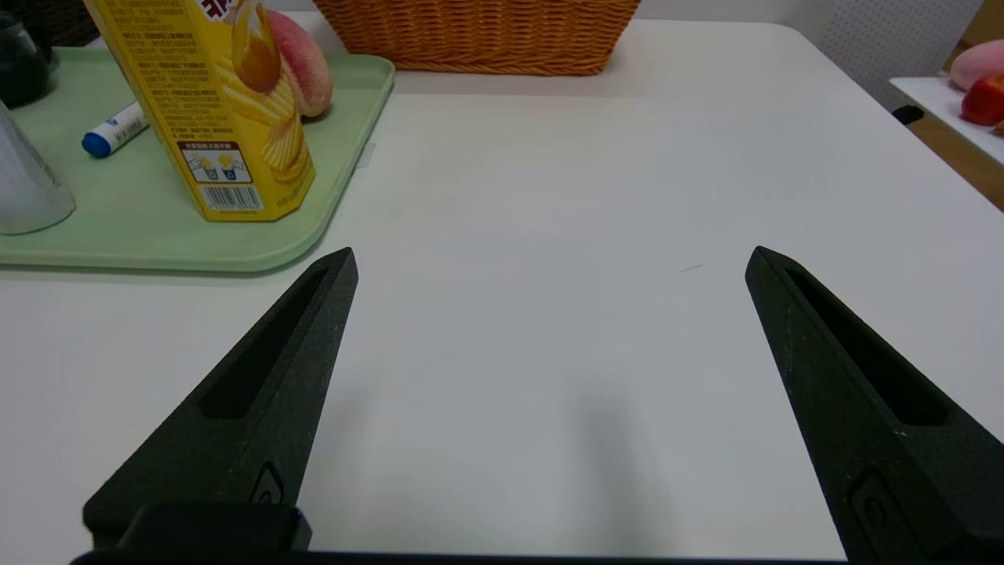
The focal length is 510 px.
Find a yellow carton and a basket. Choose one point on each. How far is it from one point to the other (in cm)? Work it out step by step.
Yellow carton: at (193, 48), depth ≈ 21.6 cm
Basket: at (455, 36), depth ≈ 41.8 cm
Offset across the image ≈ 13.9 cm
Depth offset = 41.8 − 21.6 = 20.2 cm
Total distance = √(offset across the image² + depth offset²) = √(13.9² + 20.2²) = 24.5 cm
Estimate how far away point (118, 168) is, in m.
0.326
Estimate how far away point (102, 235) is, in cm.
27.8
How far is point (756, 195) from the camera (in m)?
0.321
